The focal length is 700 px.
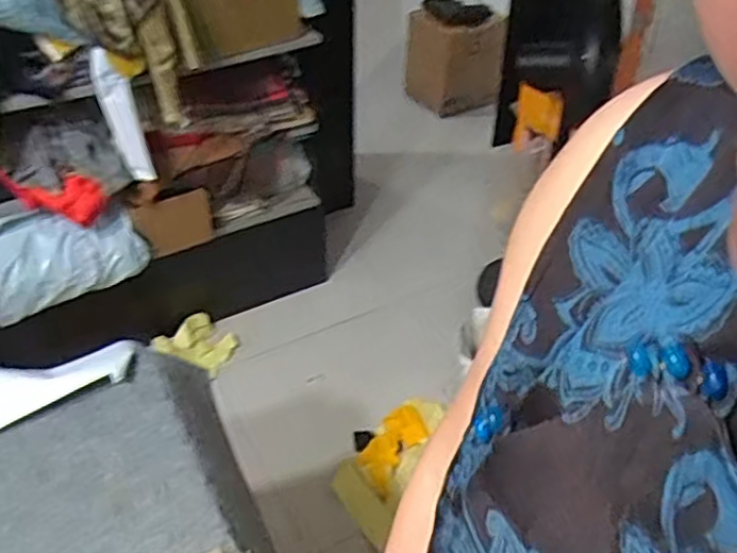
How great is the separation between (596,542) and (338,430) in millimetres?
1679

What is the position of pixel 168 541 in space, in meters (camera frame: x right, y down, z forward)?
(-0.213, 0.281, 0.756)

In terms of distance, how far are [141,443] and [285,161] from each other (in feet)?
3.694

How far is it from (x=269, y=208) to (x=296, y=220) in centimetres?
22.2

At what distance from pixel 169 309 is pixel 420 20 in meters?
1.361

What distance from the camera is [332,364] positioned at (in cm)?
196.9

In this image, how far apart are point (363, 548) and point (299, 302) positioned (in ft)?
2.546

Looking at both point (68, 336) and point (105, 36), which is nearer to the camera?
point (105, 36)

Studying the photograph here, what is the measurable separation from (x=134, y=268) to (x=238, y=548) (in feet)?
3.572

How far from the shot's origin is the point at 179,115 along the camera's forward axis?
158.3 centimetres

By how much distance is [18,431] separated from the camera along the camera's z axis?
846 mm

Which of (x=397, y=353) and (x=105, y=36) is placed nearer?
(x=105, y=36)

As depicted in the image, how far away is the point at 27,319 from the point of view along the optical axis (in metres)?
1.603

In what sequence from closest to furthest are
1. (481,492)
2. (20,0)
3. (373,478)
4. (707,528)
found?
(707,528) → (481,492) → (20,0) → (373,478)

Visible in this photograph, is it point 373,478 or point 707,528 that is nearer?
point 707,528

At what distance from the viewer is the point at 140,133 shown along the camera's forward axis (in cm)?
153.7

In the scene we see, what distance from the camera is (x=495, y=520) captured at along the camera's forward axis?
10.20 inches

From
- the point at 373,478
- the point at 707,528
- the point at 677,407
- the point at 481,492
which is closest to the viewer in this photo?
the point at 707,528

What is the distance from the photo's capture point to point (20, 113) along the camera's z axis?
4.535ft

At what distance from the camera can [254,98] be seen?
1689 millimetres

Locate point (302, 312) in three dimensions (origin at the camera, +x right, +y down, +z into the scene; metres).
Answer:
(-0.195, 0.104, 2.072)

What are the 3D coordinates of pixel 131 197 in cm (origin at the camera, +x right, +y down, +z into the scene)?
(-55.2, -18.5, 161.3)

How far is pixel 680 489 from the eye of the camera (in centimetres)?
20.1
